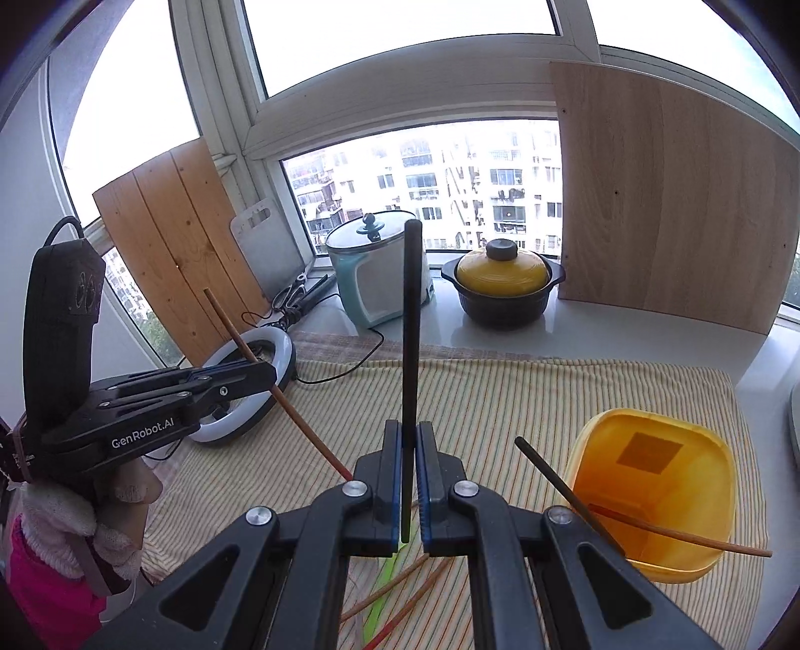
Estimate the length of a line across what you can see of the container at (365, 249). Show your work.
True span ≈ 19.0 cm
Edges: (357, 325), (373, 213)
Span in the image = √((373 - 357)² + (325 - 213)²) = 113 px
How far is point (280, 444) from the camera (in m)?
0.392
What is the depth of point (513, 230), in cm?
55.9
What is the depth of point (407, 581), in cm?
23.8
